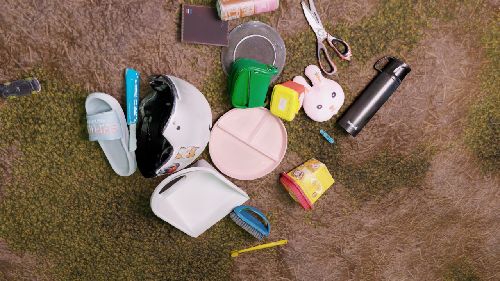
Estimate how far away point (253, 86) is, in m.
0.91
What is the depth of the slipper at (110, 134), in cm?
93.0
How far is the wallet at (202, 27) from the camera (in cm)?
90.9
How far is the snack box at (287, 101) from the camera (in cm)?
97.1
